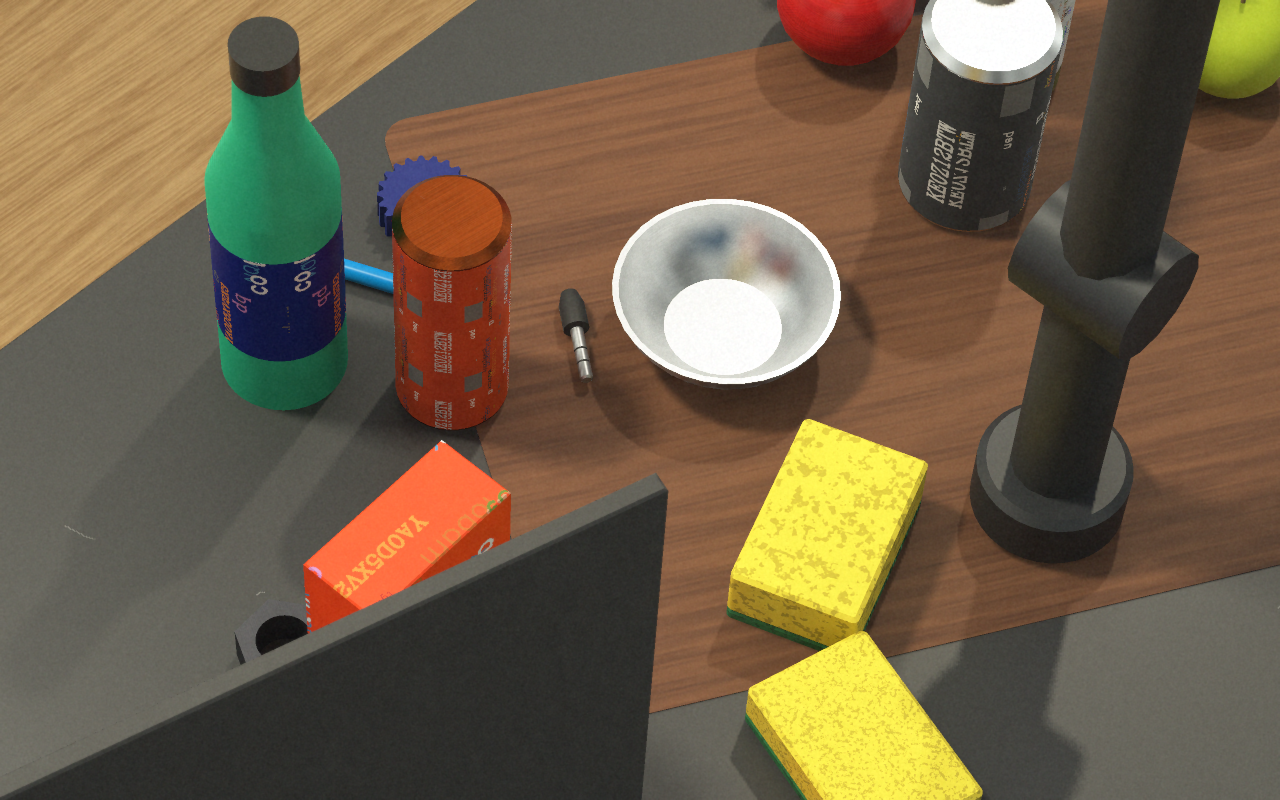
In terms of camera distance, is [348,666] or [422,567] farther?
[422,567]

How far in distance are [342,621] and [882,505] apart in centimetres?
55.0

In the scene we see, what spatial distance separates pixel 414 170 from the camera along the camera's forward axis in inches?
70.51

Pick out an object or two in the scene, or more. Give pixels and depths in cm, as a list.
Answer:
- bowl (726, 293): 177.2 cm

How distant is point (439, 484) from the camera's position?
1497 mm

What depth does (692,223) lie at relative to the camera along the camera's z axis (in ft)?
5.802

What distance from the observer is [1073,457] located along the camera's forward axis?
1648 millimetres

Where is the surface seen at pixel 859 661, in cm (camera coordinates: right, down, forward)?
(9.7, 11.6, 163.3)

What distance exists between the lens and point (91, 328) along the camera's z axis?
175.1 cm

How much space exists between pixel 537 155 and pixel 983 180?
22.2 cm

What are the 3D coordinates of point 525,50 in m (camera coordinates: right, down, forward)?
(-0.058, -0.176, 1.858)

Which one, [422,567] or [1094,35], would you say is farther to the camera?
[1094,35]

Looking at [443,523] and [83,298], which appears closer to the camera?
[443,523]

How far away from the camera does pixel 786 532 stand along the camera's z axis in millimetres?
1659

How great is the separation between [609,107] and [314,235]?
0.257 meters

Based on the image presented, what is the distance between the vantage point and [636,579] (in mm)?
1228

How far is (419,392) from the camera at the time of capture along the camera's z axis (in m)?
1.702

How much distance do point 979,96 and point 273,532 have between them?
38.4cm
